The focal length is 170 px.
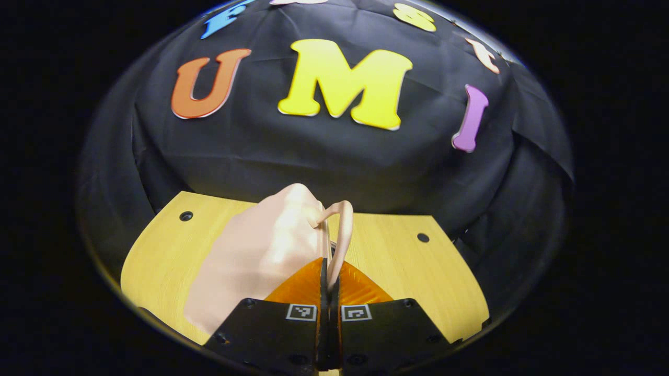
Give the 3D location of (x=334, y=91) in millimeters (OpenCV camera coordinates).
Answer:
(2, -290, 357)

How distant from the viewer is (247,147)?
42.0 centimetres

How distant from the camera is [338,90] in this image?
357 mm

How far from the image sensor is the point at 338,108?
38.4cm

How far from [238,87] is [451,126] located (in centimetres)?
67.8

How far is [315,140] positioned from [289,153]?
3.26 inches

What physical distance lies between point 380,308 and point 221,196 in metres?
0.628

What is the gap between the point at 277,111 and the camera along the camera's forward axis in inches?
14.76

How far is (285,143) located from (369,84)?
297mm

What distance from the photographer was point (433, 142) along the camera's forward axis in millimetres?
450

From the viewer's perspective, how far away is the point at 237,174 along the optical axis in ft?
1.526

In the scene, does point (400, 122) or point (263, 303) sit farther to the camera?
point (400, 122)

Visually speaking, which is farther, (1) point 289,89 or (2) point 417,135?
(2) point 417,135

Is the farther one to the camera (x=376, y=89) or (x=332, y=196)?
(x=332, y=196)

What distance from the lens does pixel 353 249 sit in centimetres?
42.9

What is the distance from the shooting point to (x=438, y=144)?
1.487 ft

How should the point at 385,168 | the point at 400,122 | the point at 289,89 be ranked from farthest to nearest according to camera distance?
the point at 385,168, the point at 400,122, the point at 289,89

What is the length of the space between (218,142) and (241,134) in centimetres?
8.9

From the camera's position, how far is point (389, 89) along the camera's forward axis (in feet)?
1.170

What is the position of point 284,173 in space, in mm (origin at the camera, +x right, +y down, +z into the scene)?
(-147, -57, 477)

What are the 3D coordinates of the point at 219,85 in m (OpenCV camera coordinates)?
(-0.338, -0.353, 0.303)

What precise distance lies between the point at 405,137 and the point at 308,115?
0.941 feet

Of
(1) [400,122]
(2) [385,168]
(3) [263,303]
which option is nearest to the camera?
(3) [263,303]
